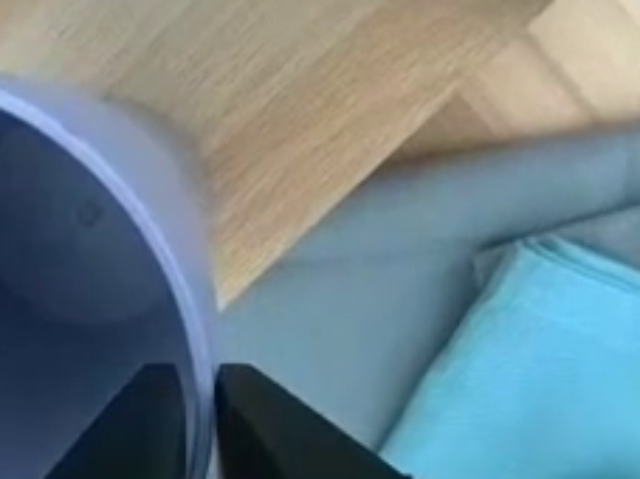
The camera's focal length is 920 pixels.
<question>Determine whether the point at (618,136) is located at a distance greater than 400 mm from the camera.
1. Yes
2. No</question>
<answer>2.</answer>
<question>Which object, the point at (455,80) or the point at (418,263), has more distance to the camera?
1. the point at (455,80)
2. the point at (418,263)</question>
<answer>2.</answer>
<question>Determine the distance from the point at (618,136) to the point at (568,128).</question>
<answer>13 mm.</answer>
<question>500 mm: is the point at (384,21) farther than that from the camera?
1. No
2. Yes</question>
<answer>1.</answer>
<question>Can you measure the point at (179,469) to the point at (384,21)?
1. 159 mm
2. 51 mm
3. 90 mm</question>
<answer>1.</answer>
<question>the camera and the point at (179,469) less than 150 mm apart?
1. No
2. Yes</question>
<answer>2.</answer>
